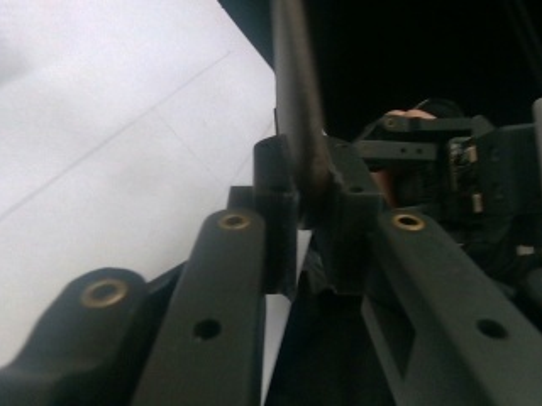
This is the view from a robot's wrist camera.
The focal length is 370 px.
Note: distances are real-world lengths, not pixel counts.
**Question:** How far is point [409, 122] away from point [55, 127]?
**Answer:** 8.4 inches

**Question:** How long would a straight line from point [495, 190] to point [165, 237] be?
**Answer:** 8.1 inches

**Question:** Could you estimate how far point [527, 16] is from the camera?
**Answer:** 37.0 inches

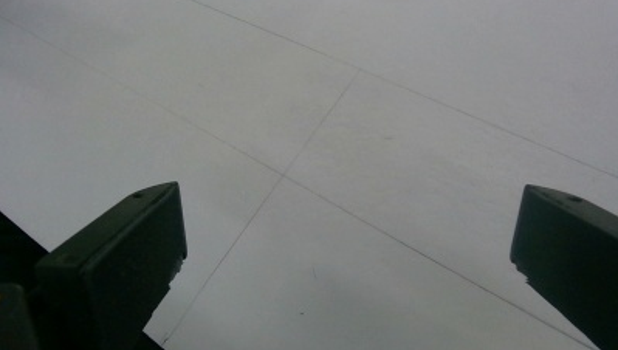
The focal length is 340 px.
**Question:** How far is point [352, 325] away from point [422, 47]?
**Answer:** 7.3 inches

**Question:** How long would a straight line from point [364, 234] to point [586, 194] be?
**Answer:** 4.8 inches

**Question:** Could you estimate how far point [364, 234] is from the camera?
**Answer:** 7.2 inches

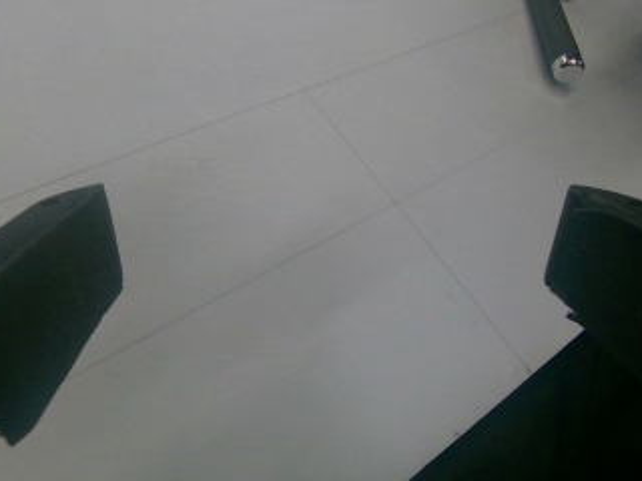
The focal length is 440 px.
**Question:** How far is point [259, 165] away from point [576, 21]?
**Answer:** 11.8 inches

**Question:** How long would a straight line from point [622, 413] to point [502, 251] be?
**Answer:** 3.7 inches

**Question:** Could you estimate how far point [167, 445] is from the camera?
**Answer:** 6.5 inches

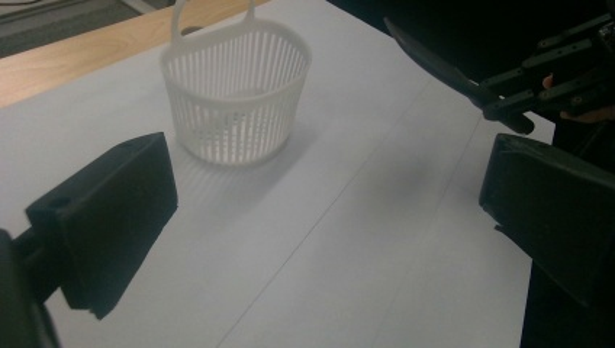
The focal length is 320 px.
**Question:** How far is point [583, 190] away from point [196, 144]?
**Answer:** 10.9 inches

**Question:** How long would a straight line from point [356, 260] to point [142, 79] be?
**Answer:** 12.1 inches

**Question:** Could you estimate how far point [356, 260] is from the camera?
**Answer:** 11.1 inches

